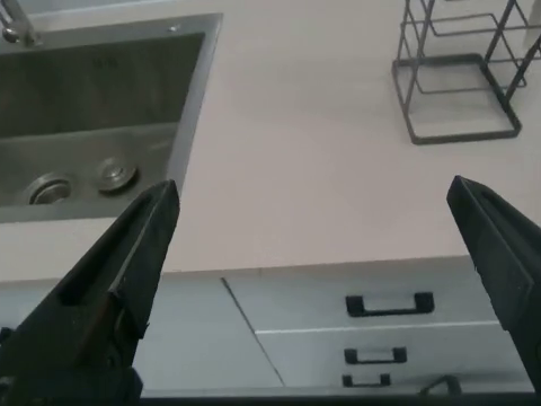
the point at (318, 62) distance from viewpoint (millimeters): 489
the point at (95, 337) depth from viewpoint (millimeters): 75
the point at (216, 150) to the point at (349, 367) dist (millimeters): 511
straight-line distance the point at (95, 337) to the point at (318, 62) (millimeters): 477
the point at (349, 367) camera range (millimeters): 685
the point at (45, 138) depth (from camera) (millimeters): 742
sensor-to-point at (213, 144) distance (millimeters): 409
